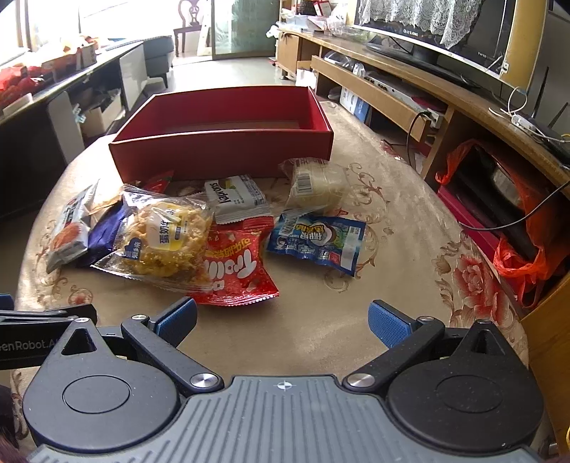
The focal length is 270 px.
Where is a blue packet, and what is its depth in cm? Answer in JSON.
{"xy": [331, 242], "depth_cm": 25.2}
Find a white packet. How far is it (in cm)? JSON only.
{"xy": [236, 198], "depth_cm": 27.2}
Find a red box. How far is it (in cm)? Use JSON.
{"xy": [236, 130], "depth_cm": 27.5}
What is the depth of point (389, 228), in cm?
28.8
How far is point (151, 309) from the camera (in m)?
0.211
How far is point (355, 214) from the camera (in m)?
0.299
